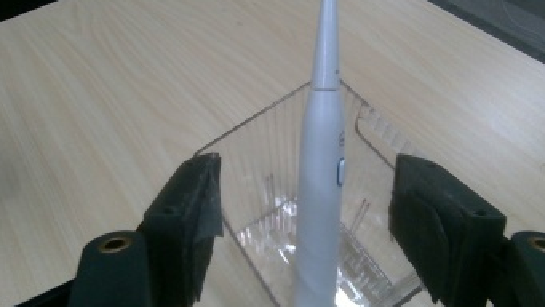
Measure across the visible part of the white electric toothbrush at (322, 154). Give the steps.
Physical size ≈ 2.2 cm
Endpoints: (301, 153), (343, 156)
Apparent size = √((343 - 301)² + (156 - 153)²) = 42 px
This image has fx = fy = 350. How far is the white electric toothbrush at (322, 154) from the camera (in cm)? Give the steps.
Distance = focal length · physical size / apparent size = 350 · 2.2 / 42 = 18.3 cm
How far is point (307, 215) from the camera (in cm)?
18.2
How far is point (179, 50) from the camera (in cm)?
37.9
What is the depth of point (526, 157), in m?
0.296
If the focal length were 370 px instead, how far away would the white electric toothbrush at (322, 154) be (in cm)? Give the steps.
Distance = focal length · physical size / apparent size = 370 · 2.2 / 42 = 19.4 cm
